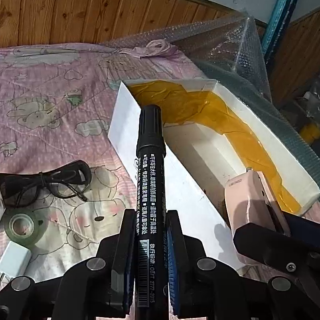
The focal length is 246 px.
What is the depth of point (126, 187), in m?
0.380
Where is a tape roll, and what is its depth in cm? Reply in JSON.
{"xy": [24, 228], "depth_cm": 28.5}
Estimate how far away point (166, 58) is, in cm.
73.3
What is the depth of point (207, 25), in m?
0.760
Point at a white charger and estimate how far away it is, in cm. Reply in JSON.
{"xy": [13, 260], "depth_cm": 23.6}
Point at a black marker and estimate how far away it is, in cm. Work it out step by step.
Position in the image: (150, 170)
Opposite edges: (136, 233), (165, 234)
Span in pixels = sqrt((165 - 136)**2 + (234 - 233)**2) = 29 px
True span ~ 1.3 cm
Distance from the camera = focal length * true span / span in pixels = 246 * 1.3 / 29 = 11.0 cm
